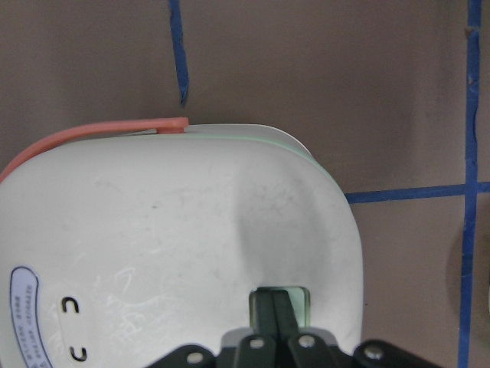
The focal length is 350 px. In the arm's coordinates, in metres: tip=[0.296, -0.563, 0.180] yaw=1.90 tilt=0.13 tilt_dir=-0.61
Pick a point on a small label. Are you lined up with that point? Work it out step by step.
Small label: pixel (24, 284)
Spot straight below the gripper: (279, 215)
Offset right in the image ~ -0.111 m
Offset up in the image ~ 0.016 m (as if seen from straight overhead; perspective puts the point's pixel below the landing spot)
Image right, in the arm's axes = (cos(yaw), sin(yaw)) = (cos(1.90), sin(1.90)) = (-0.323, 0.946)
Image up, in the arm's axes = (-sin(yaw), cos(yaw)) = (-0.946, -0.323)
Move = offset right * image right + offset up * image up = -0.111 * (-0.323, 0.946) + 0.016 * (-0.946, -0.323) = (0.021, -0.110) m
New position = tip + move = (0.296, -0.563) + (0.021, -0.110) = (0.317, -0.673) m
Length of the move = sqrt(0.021**2 + (-0.110)**2) = 0.112 m
Lined up (within 0.02 m)? 0.112 >= 0.02, so no
